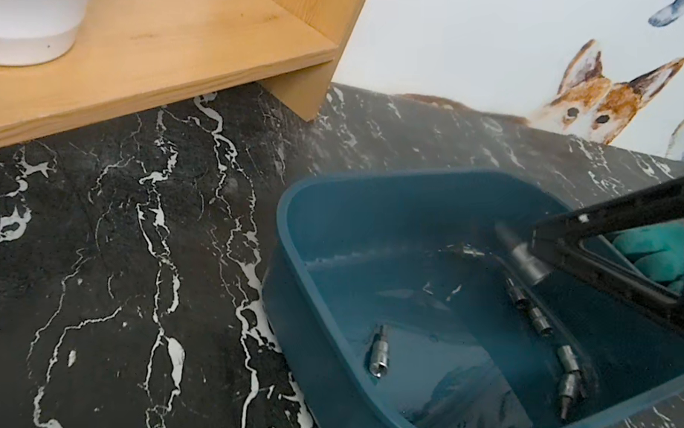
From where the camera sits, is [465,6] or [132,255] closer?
[132,255]

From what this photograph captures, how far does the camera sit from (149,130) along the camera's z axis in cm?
37.3

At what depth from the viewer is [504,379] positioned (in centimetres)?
34.7

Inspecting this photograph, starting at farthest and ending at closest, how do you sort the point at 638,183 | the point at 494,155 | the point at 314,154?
the point at 638,183 → the point at 494,155 → the point at 314,154

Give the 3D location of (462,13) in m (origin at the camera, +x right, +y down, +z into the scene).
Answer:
(0.119, -0.202, 0.590)

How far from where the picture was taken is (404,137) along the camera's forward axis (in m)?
0.53

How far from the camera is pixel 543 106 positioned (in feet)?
2.31

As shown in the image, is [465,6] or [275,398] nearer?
[275,398]

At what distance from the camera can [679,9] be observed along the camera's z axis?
0.66 metres

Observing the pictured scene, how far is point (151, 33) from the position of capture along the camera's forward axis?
332 millimetres

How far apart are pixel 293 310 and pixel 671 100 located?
67.6cm

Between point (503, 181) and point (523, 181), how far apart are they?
13mm

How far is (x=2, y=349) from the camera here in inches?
8.26

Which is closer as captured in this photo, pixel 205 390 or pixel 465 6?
pixel 205 390

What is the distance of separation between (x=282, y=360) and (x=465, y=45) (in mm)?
451

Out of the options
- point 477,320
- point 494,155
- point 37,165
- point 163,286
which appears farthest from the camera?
point 494,155

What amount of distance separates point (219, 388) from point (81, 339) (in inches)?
2.99

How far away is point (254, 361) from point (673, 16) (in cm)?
63.0

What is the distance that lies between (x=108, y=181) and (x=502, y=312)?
0.957ft

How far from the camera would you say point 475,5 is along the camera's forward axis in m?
0.59

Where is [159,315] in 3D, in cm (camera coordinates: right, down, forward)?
(-10.3, 5.4, 26.4)

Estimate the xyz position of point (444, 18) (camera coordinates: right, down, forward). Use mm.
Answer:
(101, -198, 587)

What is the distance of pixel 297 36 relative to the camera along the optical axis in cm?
42.3
